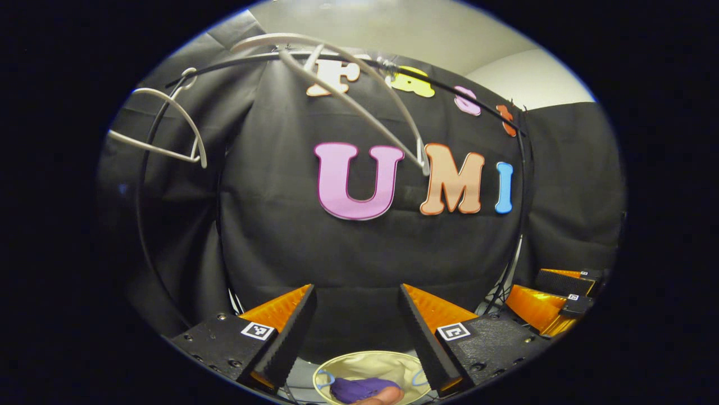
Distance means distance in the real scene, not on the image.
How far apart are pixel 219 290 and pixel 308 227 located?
440mm

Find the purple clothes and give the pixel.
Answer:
(359, 388)

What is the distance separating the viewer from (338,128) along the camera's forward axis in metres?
0.581

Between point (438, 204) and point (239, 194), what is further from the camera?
point (438, 204)

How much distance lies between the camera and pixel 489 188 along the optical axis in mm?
629

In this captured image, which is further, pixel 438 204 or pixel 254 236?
pixel 438 204

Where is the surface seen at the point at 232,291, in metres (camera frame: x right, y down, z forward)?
(-0.475, 0.366, 0.471)

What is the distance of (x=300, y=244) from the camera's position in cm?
53.8

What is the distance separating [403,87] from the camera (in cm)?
59.1

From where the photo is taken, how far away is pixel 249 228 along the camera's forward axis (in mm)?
500

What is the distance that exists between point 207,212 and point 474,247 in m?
1.010

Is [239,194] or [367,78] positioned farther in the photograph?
[367,78]

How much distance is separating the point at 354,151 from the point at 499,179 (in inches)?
25.90

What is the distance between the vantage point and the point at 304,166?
22.39 inches

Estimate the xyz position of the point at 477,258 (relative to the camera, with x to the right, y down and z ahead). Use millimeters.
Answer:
(494, 253, 604)

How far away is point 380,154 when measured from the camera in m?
0.587

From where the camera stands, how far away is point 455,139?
610 millimetres

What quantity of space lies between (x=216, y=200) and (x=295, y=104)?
496mm

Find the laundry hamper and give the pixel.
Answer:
[359,364]
